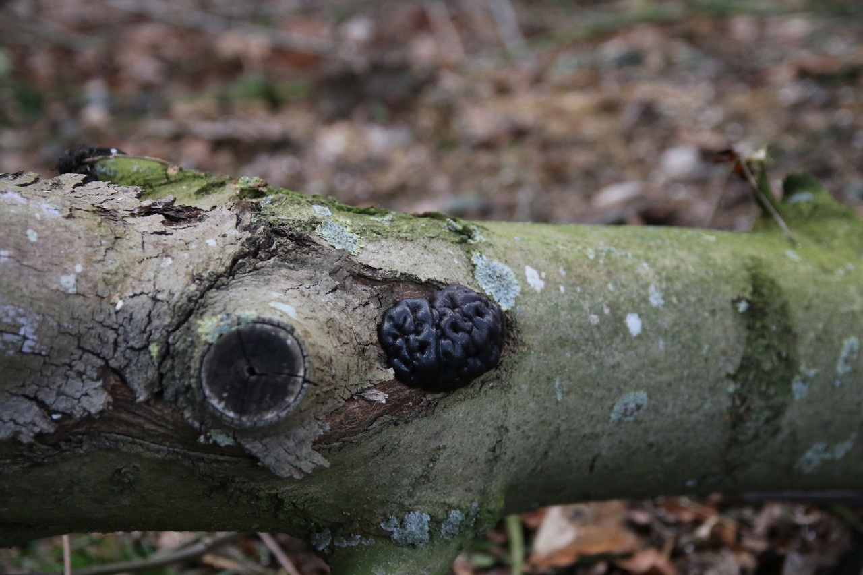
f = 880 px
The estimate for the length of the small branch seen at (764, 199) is 42 mm.
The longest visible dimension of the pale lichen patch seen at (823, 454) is 24 mm.
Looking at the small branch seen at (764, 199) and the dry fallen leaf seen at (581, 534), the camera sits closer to the small branch.
